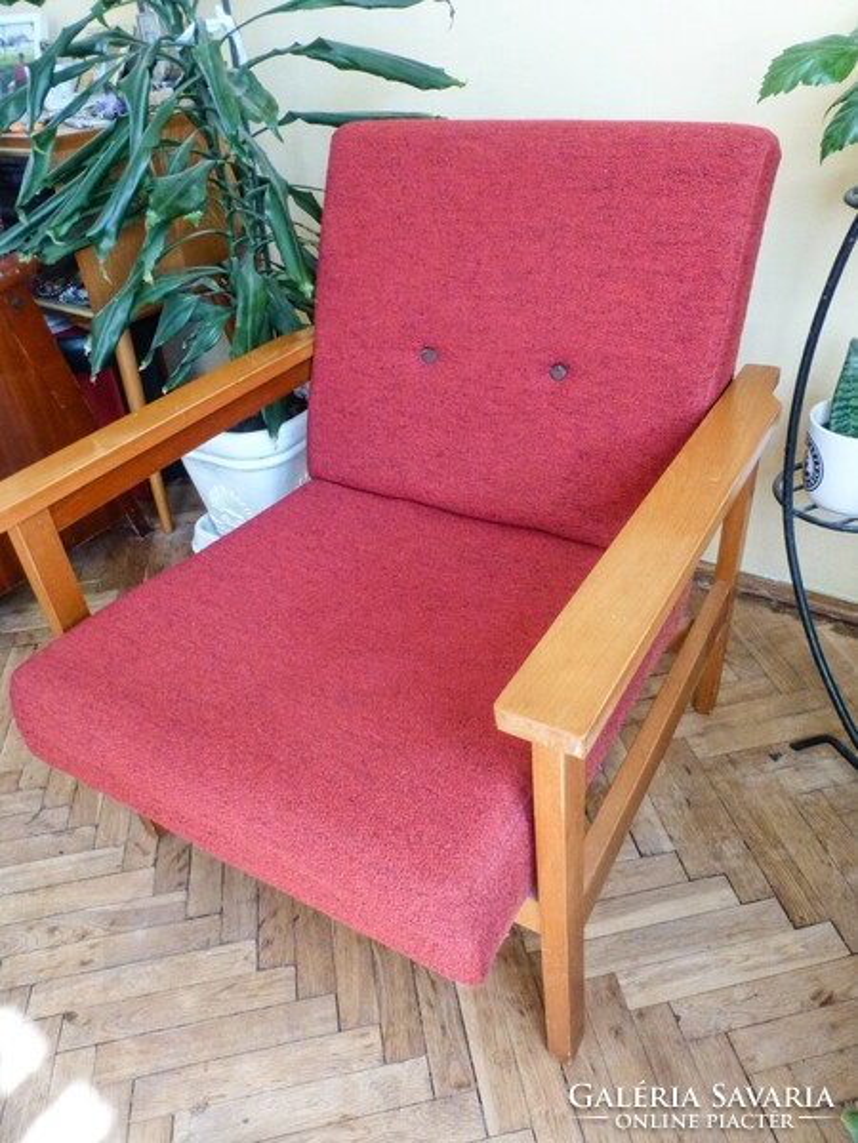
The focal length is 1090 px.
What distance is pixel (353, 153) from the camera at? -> 133.0 cm
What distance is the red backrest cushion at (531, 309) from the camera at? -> 125.5 cm
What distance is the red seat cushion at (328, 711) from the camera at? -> 107.2 cm
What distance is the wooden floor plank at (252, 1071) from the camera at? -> 117.7 cm
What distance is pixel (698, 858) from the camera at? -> 134.8 cm
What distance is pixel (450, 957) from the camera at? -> 93.1 cm
